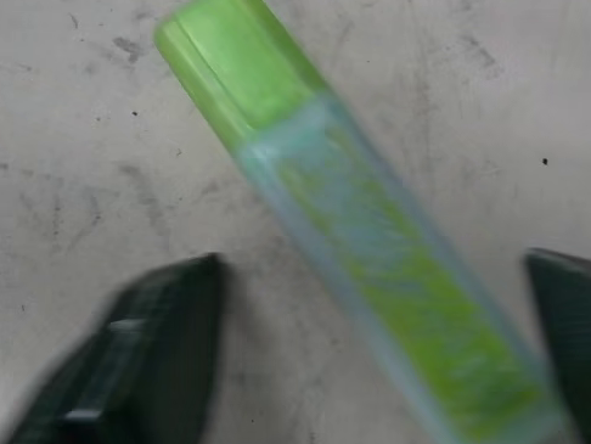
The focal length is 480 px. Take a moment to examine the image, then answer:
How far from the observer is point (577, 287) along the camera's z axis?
76 mm

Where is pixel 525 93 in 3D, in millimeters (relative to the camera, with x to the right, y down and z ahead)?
(54, -30, 110)

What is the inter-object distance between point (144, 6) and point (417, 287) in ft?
0.298

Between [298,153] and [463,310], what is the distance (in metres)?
0.042

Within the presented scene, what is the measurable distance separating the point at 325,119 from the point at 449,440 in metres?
0.062

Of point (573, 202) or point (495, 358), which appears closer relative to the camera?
point (495, 358)

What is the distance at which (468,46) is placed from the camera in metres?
0.111

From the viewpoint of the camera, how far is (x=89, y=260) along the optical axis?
10.4 cm

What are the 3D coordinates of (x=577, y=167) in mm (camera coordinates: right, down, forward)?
(64, -12, 106)

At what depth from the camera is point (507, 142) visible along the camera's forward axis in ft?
0.355

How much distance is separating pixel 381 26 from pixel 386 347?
0.245 ft

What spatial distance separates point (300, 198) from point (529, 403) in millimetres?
54

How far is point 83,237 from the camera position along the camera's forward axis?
0.346 feet

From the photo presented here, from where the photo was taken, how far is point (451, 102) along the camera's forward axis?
109 millimetres

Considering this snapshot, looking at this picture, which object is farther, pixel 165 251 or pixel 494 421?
pixel 165 251

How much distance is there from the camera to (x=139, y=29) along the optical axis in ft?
0.375

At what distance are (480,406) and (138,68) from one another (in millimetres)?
101

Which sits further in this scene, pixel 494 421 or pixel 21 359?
pixel 21 359

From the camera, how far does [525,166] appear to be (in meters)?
0.107

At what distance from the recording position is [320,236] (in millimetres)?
89

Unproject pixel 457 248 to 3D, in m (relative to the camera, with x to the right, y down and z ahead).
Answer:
(0.035, 0.006, 0.103)
